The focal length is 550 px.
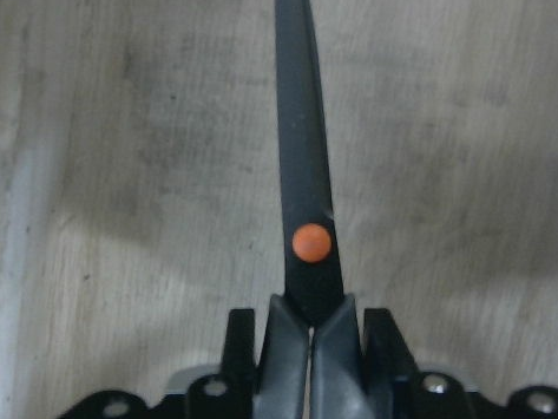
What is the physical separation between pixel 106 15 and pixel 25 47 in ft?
0.118

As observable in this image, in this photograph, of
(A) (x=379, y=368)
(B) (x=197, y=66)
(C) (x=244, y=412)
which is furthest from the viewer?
(B) (x=197, y=66)

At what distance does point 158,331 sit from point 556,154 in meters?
0.140

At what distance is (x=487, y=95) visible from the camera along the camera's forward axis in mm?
171

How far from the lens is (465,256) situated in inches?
7.13

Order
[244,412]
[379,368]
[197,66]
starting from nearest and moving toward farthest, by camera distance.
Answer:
1. [244,412]
2. [379,368]
3. [197,66]

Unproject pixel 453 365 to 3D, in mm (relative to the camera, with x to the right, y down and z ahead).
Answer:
(59, 53, 188)

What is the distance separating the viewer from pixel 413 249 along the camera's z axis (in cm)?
18.0

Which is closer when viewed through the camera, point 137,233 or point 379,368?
point 379,368

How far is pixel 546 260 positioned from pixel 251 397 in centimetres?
11.2

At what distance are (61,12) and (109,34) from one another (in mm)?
18

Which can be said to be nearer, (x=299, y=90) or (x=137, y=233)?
(x=299, y=90)

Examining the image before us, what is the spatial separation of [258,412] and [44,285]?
0.078 metres

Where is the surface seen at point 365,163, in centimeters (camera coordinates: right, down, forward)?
(2.7, -1.5, 17.4)

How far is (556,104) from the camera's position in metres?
0.173

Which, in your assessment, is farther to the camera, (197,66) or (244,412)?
(197,66)

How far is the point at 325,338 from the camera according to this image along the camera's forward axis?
143mm

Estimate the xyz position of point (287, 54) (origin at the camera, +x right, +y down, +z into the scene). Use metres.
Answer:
(0.002, -0.040, 0.141)

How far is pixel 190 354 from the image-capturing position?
18.3 cm

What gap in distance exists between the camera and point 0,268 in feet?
0.456

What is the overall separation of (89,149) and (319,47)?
7.8 centimetres

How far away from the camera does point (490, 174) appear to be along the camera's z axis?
17.6cm

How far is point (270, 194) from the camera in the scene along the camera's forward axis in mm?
176
